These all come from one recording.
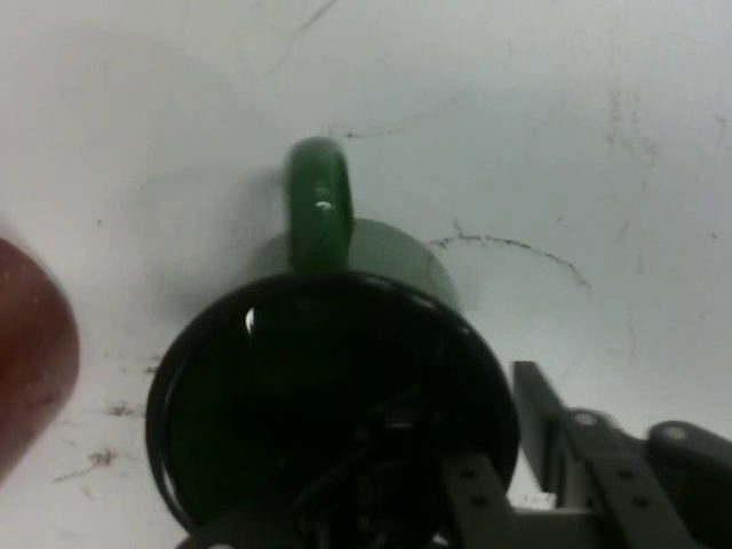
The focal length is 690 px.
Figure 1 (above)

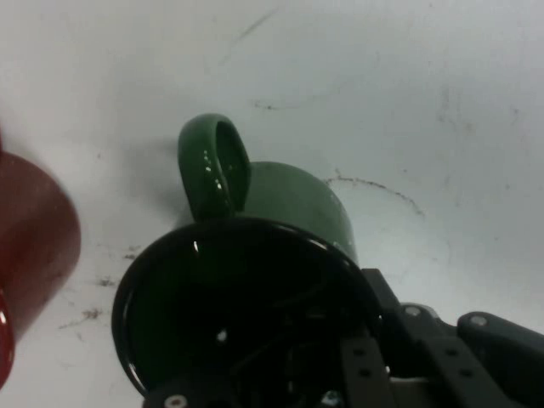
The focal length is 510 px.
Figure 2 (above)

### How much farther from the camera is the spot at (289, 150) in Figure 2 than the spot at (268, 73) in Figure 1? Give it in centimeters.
4.1 cm

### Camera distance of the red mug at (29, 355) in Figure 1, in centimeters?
around 22.4 cm

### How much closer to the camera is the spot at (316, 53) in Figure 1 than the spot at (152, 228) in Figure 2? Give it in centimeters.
6.2 cm

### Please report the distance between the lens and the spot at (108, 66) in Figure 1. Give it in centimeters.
around 22.2 cm

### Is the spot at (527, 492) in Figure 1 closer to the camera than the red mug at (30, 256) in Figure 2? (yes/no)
no

